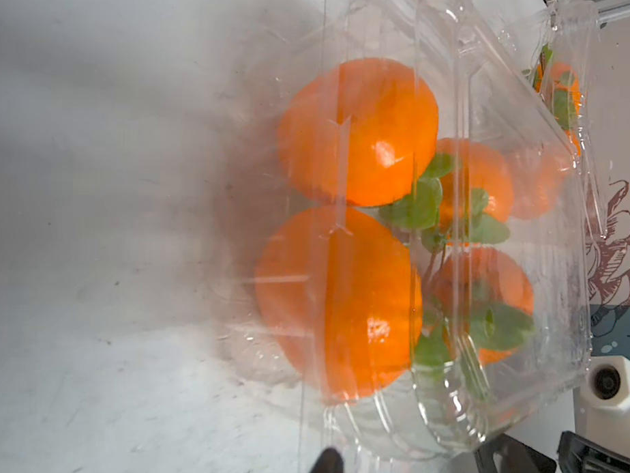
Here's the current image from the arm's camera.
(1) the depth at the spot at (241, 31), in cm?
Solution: About 18.4 cm from the camera.
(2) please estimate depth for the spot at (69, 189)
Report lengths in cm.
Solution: That's 14.1 cm.
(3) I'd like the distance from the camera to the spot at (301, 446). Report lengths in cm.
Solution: About 19.9 cm.
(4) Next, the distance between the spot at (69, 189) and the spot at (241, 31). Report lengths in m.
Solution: About 0.084 m, straight-line.
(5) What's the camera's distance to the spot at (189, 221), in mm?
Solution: Its depth is about 167 mm.
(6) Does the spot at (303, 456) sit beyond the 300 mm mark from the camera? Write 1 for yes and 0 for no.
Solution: 0
